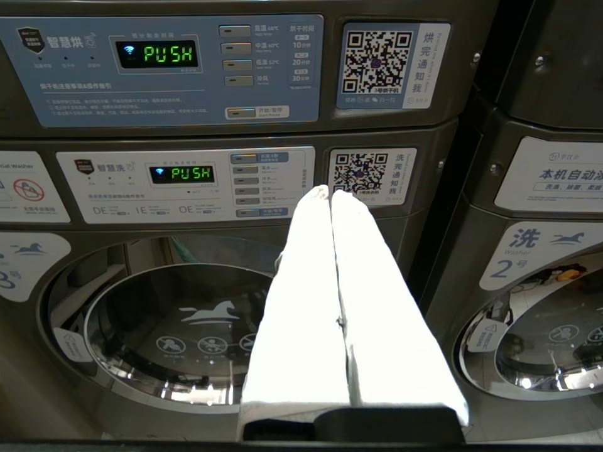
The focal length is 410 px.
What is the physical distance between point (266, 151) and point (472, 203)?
308 millimetres

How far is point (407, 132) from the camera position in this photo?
469 millimetres

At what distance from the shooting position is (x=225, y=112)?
41.9cm

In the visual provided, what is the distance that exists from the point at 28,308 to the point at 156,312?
0.201m

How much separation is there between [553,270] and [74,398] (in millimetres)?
1026

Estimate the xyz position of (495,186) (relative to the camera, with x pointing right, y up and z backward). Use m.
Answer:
(0.254, 0.052, -0.547)

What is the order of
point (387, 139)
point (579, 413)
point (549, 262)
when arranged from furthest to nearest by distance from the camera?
point (579, 413) → point (549, 262) → point (387, 139)

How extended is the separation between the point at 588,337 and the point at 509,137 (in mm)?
545

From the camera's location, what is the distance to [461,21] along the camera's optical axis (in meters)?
0.391

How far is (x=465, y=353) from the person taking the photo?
809mm

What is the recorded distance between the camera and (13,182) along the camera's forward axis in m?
0.470

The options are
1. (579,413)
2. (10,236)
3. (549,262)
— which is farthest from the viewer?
(579,413)

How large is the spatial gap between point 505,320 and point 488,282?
12.5 cm

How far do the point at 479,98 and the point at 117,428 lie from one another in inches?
42.78

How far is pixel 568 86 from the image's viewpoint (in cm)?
44.1

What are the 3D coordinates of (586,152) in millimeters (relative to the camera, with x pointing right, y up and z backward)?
(336, 87, -493)

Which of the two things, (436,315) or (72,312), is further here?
(436,315)

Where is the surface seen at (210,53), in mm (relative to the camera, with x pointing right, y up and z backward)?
(-83, 158, -378)

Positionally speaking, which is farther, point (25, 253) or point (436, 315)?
point (436, 315)

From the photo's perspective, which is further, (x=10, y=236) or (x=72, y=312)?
(x=72, y=312)

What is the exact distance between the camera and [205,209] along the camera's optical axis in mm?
509

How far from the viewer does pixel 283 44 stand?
37.9cm

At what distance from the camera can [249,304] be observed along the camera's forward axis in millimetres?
683
